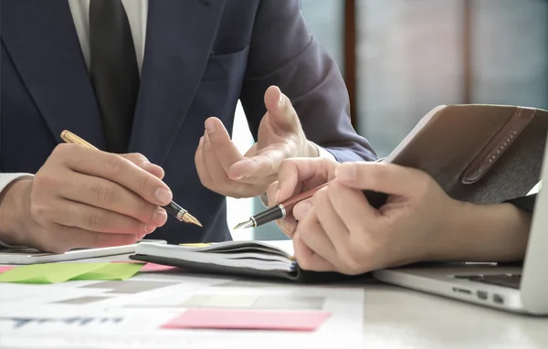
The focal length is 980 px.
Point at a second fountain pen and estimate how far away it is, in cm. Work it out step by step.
Location: (294, 200)
Endpoints: (234, 227), (385, 195)
Size in the image = √((385 − 234)² + (227 − 195)²) = 154 px
True size ≈ 10.8 cm
Depth = focal length × true size / size in the image = 980 × 10.8 / 154 = 68.7 cm
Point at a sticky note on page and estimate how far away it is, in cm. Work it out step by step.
Location: (247, 320)
Endpoints: (165, 323), (326, 318)
Size in the image = √((326 − 165)² + (323 − 318)²) = 161 px
True size ≈ 8.0 cm
Depth = focal length × true size / size in the image = 980 × 8.0 / 161 = 48.7 cm
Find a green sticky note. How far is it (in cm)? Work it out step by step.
Location: (111, 271)
Endpoints: (71, 279), (142, 267)
Size in the image = √((142 − 71)² + (279 − 267)²) = 72 px
True size ≈ 4.8 cm
Depth = focal length × true size / size in the image = 980 × 4.8 / 72 = 65.3 cm
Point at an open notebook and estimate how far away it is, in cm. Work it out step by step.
Location: (234, 259)
Endpoints: (135, 249), (347, 277)
Size in the image = √((347 − 135)² + (277 − 249)²) = 214 px
True size ≈ 14.0 cm
Depth = focal length × true size / size in the image = 980 × 14.0 / 214 = 64.1 cm
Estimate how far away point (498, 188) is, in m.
0.59
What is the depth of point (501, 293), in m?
0.51
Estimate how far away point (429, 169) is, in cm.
55.4
